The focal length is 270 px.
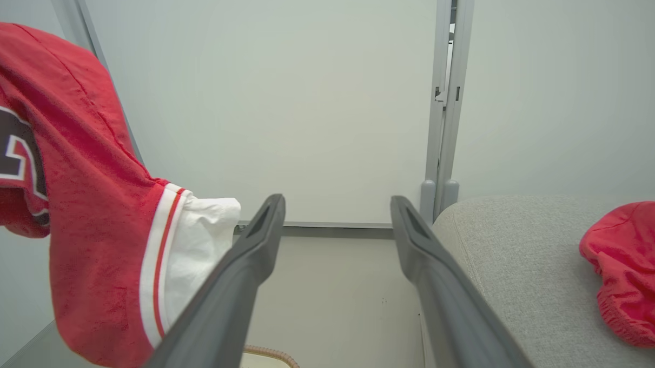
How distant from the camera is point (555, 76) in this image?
617 mm

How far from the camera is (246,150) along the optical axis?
841mm

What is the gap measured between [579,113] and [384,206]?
55.3 centimetres

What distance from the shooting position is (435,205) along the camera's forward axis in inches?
31.93

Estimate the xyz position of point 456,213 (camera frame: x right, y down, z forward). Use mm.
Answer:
(227, 52, 468)

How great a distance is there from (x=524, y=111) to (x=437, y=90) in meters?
0.23

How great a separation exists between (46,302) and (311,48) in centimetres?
90.4

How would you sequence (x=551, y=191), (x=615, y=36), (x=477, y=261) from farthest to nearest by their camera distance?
(x=551, y=191) → (x=615, y=36) → (x=477, y=261)

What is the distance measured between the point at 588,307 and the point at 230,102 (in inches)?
32.97

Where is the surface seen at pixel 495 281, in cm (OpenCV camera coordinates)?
(20.0, 11.6, 31.3)

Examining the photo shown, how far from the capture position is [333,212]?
0.89m

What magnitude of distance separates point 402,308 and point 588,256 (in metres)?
0.49

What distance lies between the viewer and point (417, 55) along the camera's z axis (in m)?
0.65

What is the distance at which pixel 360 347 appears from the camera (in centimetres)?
60.1

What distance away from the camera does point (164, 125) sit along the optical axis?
84.7cm

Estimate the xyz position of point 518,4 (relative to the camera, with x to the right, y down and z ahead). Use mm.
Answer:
(430, -405, 570)

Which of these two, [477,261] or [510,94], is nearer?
[477,261]

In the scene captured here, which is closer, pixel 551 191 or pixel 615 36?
pixel 615 36

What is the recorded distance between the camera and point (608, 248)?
0.25m

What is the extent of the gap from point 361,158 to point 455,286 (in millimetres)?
733

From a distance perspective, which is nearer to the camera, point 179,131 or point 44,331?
point 44,331

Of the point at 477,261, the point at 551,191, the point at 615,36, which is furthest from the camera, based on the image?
the point at 551,191

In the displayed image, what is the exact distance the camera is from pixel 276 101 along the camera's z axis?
754mm
